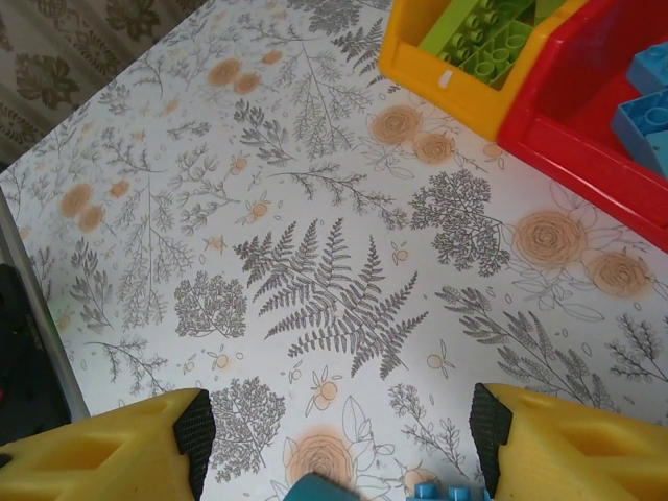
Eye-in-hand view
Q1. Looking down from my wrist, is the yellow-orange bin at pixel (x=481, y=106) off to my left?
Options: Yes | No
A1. No

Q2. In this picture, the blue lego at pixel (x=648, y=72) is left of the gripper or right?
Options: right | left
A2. right

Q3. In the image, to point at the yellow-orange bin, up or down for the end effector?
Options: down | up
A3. up

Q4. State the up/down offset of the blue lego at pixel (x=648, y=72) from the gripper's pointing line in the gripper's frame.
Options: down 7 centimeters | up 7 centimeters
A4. up 7 centimeters

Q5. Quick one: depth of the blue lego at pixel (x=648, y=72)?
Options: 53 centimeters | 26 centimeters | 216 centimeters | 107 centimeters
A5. 26 centimeters

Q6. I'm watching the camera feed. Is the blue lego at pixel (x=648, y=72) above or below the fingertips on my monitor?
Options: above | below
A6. above

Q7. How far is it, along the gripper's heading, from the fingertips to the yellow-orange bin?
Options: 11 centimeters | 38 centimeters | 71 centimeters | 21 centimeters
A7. 21 centimeters

